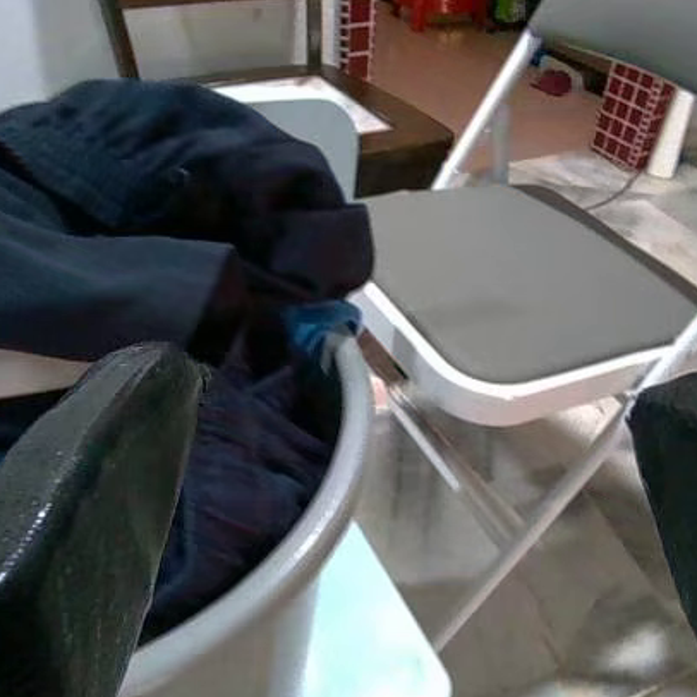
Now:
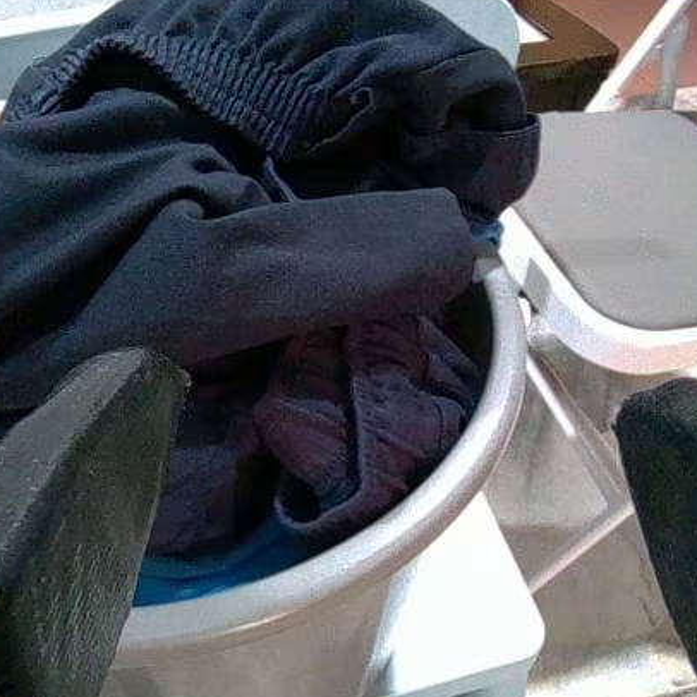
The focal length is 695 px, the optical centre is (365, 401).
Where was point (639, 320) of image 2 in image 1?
[501, 374]
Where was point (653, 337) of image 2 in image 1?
[517, 389]
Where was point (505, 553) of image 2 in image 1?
[405, 613]
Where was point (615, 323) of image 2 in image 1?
[479, 380]
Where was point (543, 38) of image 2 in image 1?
[387, 128]
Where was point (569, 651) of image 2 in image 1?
out of view
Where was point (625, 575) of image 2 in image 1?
[526, 617]
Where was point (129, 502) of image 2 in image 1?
on the gripper
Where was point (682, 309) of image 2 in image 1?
[536, 361]
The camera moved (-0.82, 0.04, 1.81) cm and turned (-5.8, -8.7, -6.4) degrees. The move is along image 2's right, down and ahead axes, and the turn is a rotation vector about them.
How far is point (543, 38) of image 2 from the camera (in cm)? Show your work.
In image 1: (387, 128)
Lens distortion: small
Without the rotation = (387, 128) rotated by (5.8, 8.7, 6.4) degrees = (534, 47)
Parallax in x = 534 − 543 = -9 px, too small to triangulate
Depth ≈ 90.5 cm
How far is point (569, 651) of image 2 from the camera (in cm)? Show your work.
In image 1: out of view, so can't triangulate
Depth ≈ 81.7 cm
